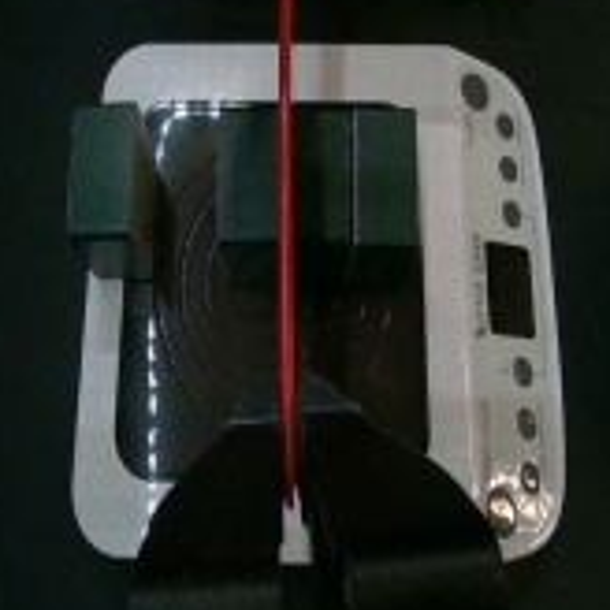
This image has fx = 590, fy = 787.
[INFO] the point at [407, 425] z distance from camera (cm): 22.2
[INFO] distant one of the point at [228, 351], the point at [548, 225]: point at [548, 225]
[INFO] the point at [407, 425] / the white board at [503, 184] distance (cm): 8.7
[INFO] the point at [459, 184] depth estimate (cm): 24.1
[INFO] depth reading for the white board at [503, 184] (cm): 24.6
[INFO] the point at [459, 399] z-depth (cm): 22.3
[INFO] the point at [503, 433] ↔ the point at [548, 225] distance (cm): 7.5
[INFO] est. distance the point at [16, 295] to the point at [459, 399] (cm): 18.0
